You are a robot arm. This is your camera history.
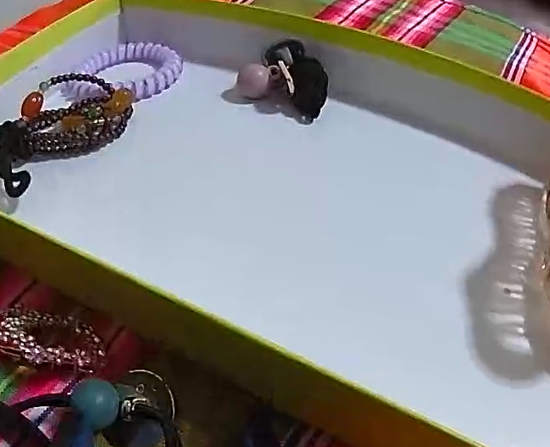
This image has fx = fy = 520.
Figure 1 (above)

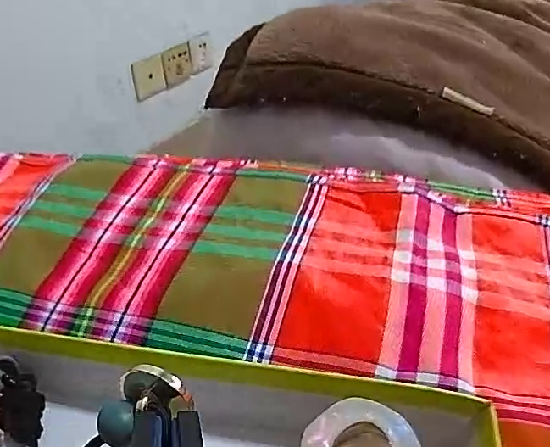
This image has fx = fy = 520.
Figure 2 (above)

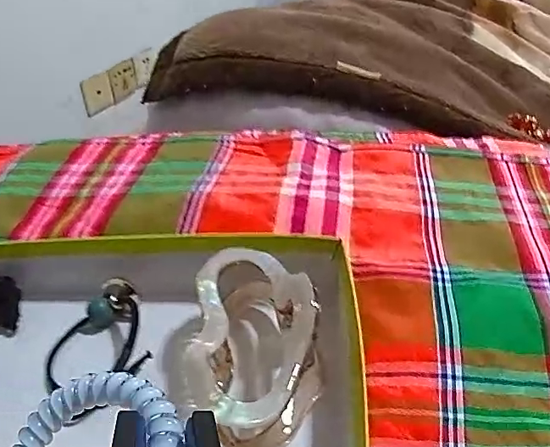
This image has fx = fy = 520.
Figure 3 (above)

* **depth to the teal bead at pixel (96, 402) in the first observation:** 10.7 centimeters
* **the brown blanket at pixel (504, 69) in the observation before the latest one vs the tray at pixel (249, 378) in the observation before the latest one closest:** the tray
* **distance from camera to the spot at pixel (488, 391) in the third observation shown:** 19.4 centimeters
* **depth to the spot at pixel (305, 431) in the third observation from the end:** 12.3 centimeters
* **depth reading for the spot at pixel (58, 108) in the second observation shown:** 93.2 centimeters
